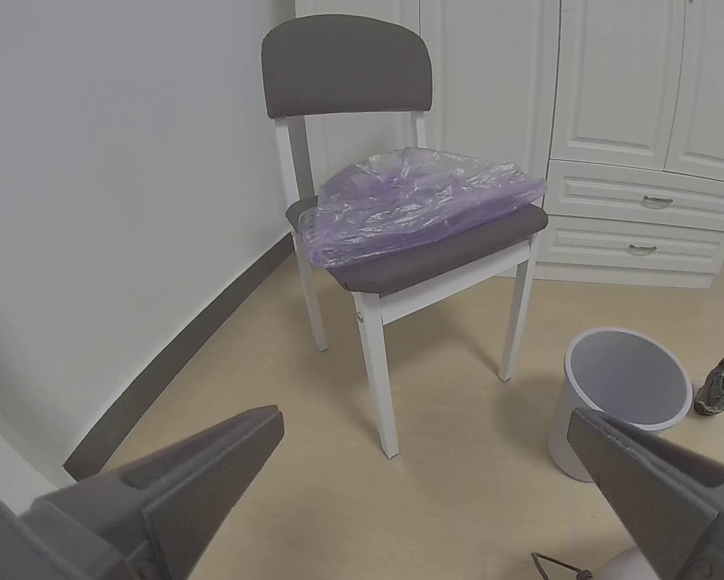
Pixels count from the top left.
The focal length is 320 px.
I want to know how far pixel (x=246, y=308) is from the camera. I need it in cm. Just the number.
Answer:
110.9
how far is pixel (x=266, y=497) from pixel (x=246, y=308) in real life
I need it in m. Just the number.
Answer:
0.672
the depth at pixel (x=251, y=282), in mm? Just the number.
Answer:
1180
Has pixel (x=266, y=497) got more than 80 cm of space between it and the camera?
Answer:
no
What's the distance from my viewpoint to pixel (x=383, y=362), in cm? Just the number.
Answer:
46.1
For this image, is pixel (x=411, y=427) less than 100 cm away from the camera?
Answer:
yes
